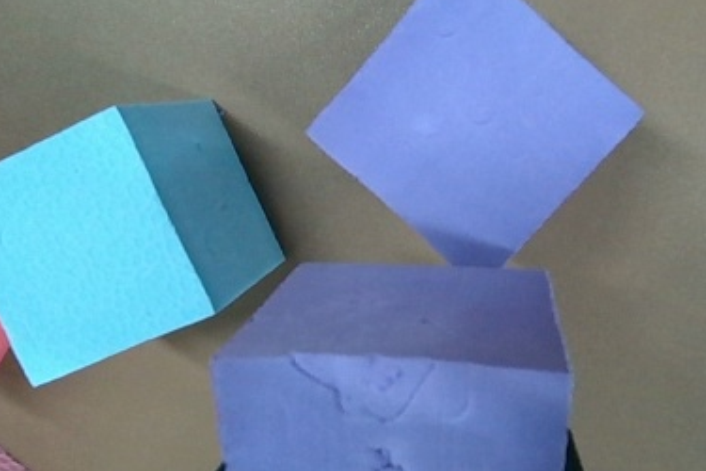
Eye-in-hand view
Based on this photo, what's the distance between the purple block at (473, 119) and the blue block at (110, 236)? about 10.0cm
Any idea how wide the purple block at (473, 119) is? about 5.9cm
